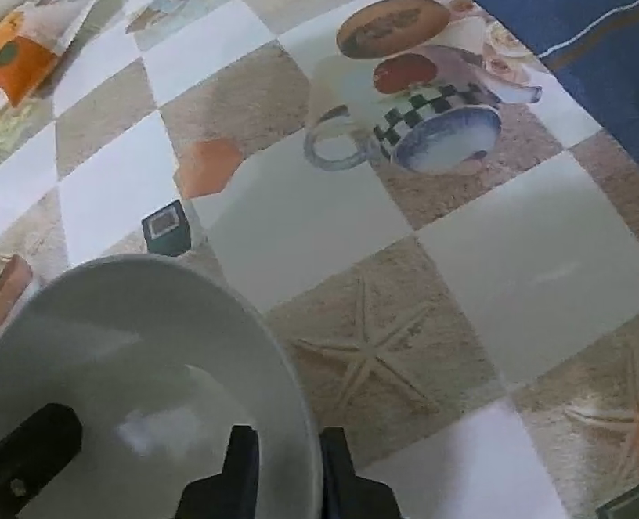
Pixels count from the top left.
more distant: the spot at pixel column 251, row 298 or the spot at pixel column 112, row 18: The spot at pixel column 112, row 18
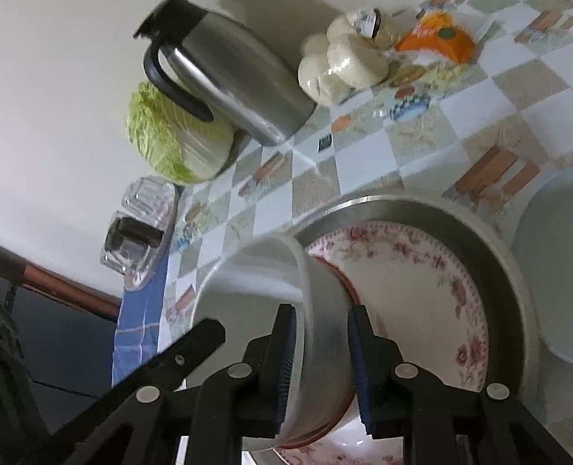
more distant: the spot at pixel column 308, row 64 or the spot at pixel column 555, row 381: The spot at pixel column 308, row 64
